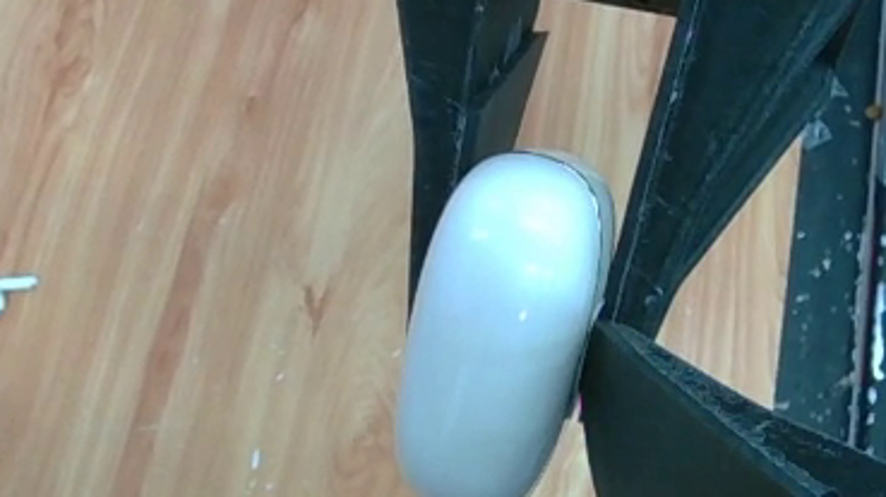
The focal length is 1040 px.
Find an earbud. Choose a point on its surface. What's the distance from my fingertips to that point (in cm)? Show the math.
Where the fingertips would meet: at (280, 345), depth ~ 14.9 cm
Earbud: at (515, 272), depth ~ 13.2 cm
Ahead = object depth - fingertip depth = 13.2 - 14.9 = -1.7 cm
Right of the fingertips ~ 3.0 cm
Down from the fingertips ~ -1.1 cm
Distance = sqrt(ahead**2 + right**2 + down**2) = sqrt((-1.7)**2 + 3.0**2 + (-1.1)**2) = 3.6 cm
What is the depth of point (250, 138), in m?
0.52
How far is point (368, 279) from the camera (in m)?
0.48
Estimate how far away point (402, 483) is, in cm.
44.9
